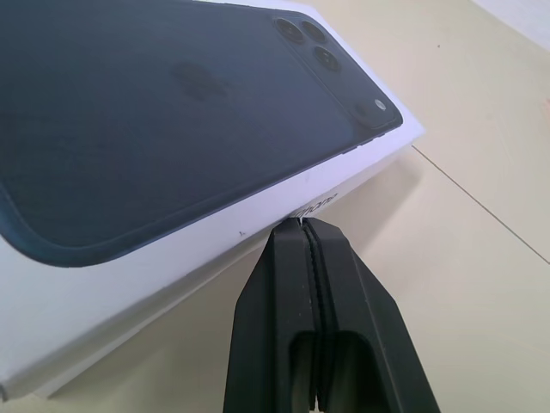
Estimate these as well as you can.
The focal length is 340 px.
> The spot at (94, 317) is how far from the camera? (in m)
0.06 m
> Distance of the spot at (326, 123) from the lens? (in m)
0.12 m
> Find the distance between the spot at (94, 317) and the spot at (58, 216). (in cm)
2 cm
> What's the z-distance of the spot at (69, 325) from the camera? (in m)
0.06 m
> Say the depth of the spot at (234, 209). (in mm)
83 mm
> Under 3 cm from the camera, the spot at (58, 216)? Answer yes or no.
no
